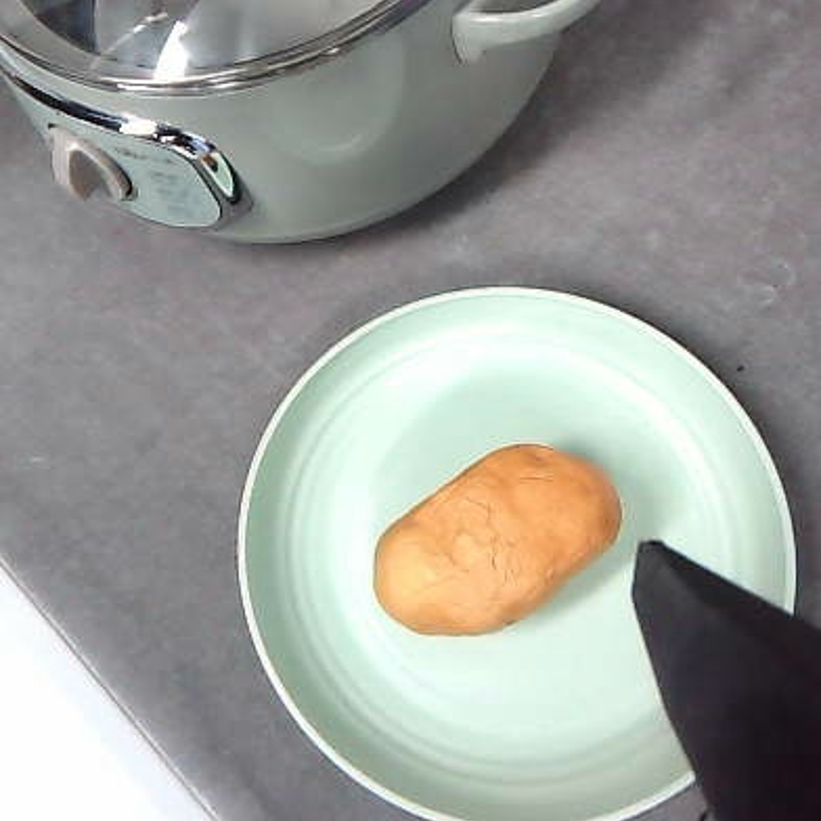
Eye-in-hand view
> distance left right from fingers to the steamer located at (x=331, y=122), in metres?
From here, 0.017 metres to the right.
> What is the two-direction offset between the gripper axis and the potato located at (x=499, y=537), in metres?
Move the gripper 0.073 metres to the right and 0.106 metres down.
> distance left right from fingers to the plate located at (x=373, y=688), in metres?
From here, 0.034 metres to the right.
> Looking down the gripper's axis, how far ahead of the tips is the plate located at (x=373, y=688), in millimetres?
The plate located at (x=373, y=688) is 188 millimetres ahead.
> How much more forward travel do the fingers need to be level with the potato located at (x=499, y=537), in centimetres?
Around 17.5 centimetres to go.
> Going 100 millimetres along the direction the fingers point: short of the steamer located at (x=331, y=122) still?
yes
